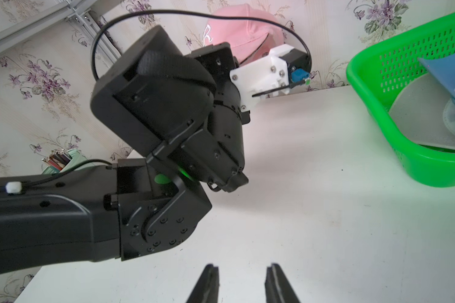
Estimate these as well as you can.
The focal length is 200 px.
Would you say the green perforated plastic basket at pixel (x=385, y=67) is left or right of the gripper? right
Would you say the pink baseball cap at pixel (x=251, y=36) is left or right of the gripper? right
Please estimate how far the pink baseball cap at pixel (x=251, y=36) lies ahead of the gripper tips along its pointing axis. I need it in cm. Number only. 32.1
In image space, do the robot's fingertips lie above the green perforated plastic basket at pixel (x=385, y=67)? no
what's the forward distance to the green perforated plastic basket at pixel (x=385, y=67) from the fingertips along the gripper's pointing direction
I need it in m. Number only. 0.340
